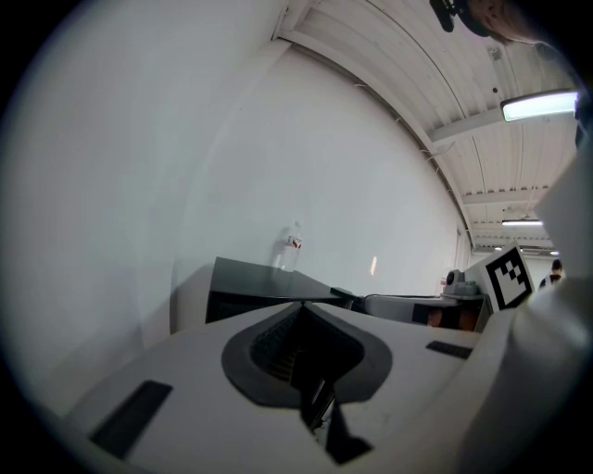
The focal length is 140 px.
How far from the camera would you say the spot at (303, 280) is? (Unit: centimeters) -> Maybe 50.7 centimeters.
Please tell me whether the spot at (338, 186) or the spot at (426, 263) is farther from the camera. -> It would be the spot at (426, 263).
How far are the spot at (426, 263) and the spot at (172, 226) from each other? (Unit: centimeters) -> 225.8 centimeters
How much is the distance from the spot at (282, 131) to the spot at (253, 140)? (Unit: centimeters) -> Estimated: 16.4 centimeters.
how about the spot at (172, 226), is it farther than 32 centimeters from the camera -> yes
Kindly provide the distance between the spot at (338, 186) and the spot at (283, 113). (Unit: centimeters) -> Best guess: 51.6 centimeters.
